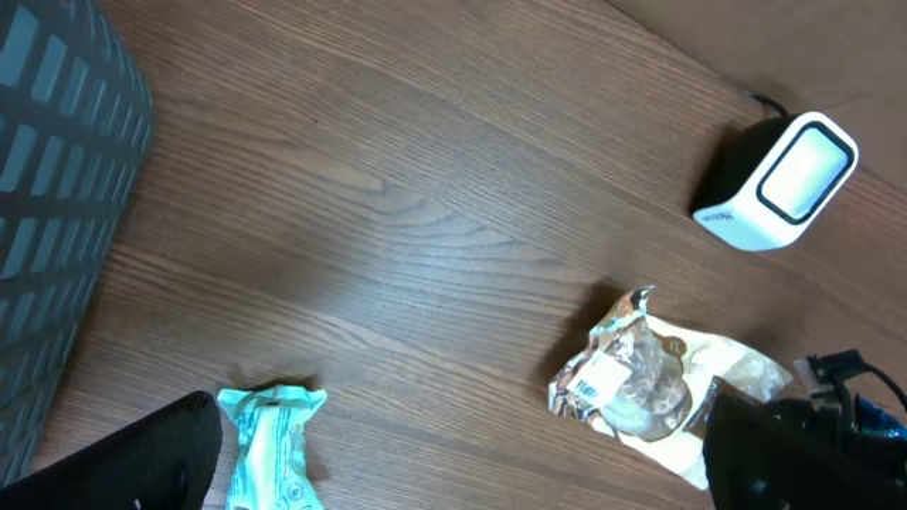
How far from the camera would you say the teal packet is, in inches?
13.4
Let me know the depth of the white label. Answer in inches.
15.9
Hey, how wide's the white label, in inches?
1.5
